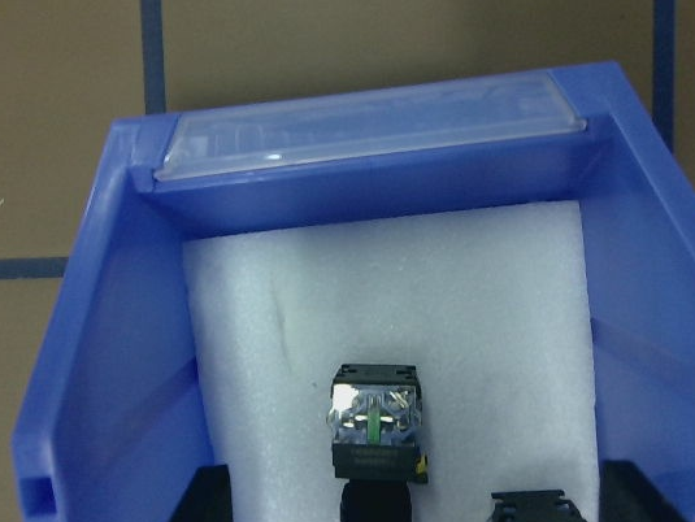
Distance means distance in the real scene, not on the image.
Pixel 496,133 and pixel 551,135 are 0.020 m apart.
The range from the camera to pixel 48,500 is 0.159 m.
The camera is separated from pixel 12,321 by 0.299 m.
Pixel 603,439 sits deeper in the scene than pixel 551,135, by 0.040 m.
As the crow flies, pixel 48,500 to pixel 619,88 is 0.228 m.
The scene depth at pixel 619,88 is 0.222 m.
